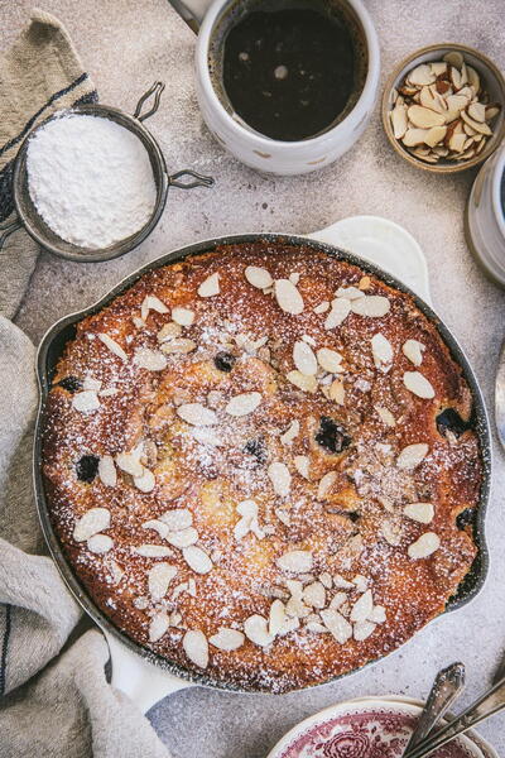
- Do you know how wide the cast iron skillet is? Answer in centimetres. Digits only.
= 25.8
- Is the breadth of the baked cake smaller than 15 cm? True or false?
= false
